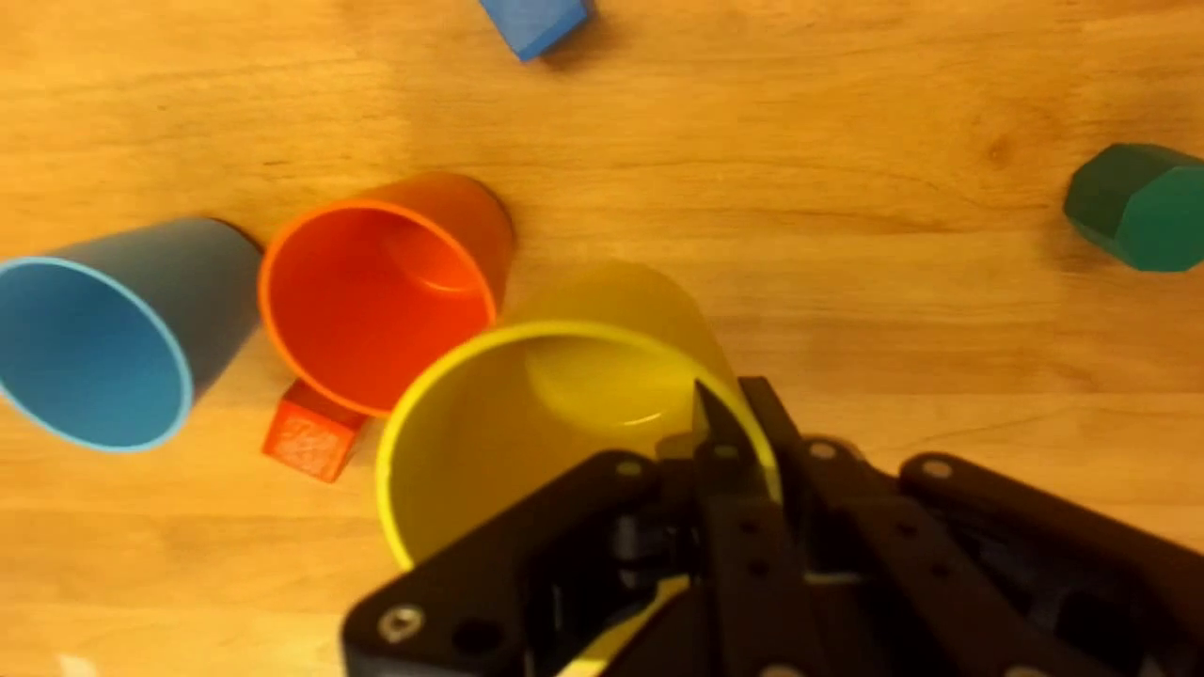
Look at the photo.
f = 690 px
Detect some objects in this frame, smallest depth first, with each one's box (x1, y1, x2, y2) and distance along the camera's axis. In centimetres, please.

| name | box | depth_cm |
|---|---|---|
| green hexagonal block | [1064, 144, 1204, 272] | 23.1 |
| orange cup | [258, 173, 514, 417] | 26.7 |
| blue cup | [0, 218, 261, 452] | 28.4 |
| red block | [263, 380, 368, 482] | 32.0 |

